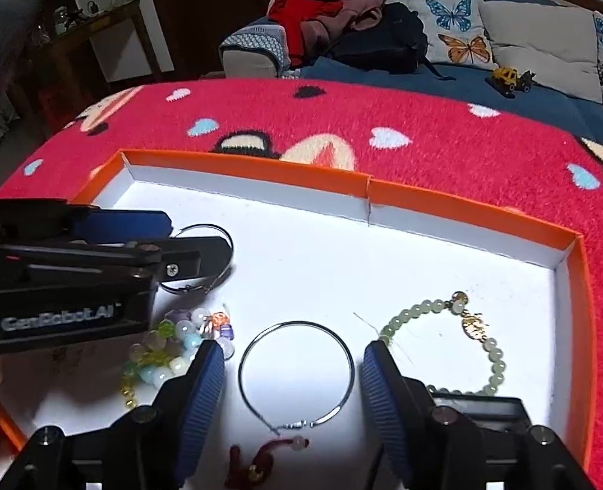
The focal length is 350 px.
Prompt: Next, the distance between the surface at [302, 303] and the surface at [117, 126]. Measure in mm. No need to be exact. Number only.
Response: 327

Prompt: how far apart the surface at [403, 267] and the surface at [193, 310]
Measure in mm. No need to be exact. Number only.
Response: 107

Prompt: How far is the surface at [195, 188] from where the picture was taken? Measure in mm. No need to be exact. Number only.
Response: 224

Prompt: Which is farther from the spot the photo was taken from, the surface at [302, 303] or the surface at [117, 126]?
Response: surface at [117, 126]

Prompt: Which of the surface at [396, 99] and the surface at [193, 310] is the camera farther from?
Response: surface at [396, 99]

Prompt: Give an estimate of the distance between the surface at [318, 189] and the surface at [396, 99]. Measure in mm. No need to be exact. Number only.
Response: 165

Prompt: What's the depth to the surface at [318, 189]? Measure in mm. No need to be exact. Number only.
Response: 187

